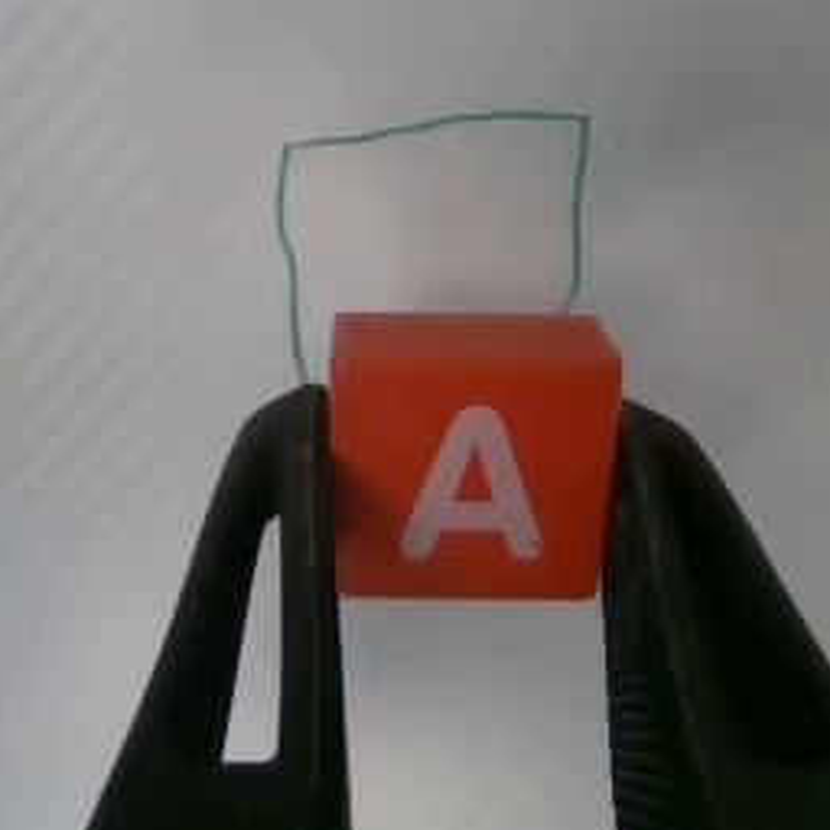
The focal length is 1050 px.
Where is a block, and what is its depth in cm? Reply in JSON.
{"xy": [470, 392], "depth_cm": 10.8}
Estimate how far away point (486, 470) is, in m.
0.111
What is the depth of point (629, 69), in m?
0.141
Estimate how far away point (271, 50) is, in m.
0.138
